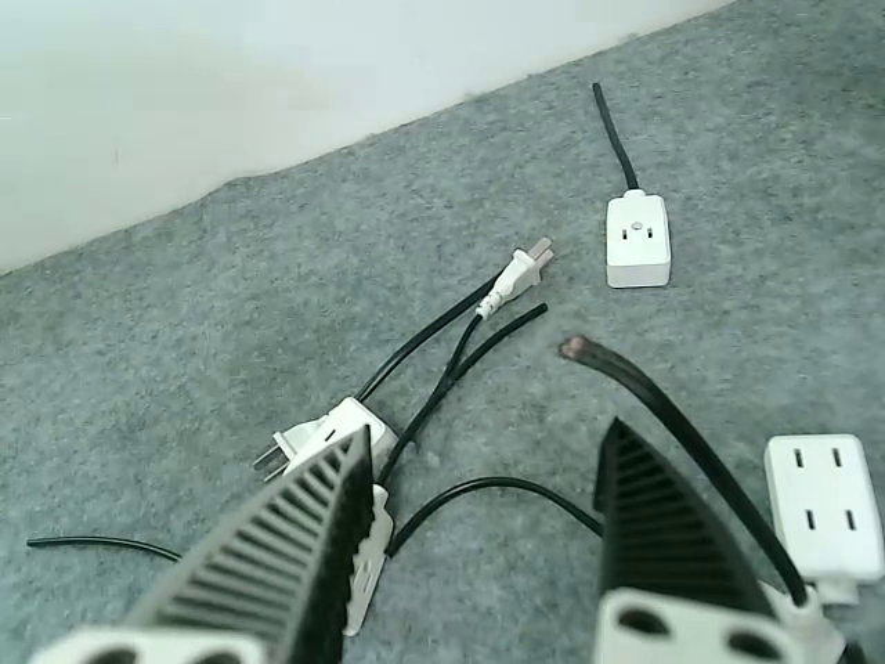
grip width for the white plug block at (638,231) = 0.029 m
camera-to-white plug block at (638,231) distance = 0.313 m
